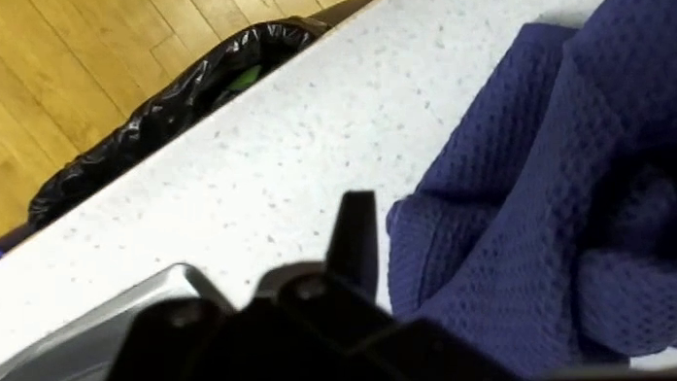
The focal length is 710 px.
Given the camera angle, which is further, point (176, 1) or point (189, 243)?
point (176, 1)

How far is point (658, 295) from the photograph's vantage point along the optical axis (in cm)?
17.8

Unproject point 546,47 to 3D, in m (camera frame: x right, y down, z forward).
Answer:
(0.070, -0.048, 0.232)

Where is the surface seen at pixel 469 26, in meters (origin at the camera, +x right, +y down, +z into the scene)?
(0.049, -0.061, 0.259)

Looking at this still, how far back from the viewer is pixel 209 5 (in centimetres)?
117.4

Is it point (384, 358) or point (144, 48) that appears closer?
point (384, 358)

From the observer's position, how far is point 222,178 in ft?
1.01

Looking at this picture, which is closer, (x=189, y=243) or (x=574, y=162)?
(x=574, y=162)

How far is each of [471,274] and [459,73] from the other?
7.9 cm

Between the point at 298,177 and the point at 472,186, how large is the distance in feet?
0.26

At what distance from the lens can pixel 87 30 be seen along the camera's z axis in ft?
4.09

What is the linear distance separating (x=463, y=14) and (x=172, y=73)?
104.5 cm

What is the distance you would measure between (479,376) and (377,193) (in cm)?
20.7

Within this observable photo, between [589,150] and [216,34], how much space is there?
3.501 ft

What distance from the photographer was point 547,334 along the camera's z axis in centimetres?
20.1

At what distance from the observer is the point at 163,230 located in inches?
12.80

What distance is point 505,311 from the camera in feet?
0.71

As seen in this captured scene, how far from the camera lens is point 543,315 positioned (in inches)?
7.89

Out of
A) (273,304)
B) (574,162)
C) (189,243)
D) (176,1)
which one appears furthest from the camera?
(176,1)

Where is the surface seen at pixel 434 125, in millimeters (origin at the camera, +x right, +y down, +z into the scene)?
(38, -26, 278)

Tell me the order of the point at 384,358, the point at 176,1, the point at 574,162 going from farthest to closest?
the point at 176,1 > the point at 574,162 > the point at 384,358

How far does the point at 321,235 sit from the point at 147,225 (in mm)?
77

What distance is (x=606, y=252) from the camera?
0.19 m
